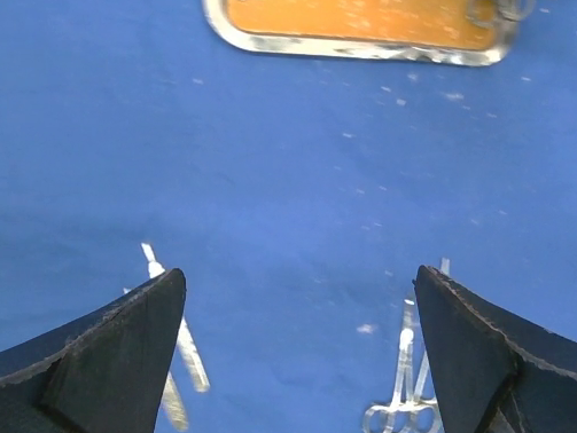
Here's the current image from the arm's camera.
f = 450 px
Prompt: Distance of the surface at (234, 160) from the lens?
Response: 35.3 centimeters

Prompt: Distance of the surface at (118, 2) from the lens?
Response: 33.9 centimeters

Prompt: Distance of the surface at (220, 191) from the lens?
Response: 35.2 centimeters

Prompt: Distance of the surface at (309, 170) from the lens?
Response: 35.9 centimeters

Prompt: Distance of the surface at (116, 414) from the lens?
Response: 10.1 centimeters

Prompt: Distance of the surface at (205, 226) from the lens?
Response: 35.3 centimeters

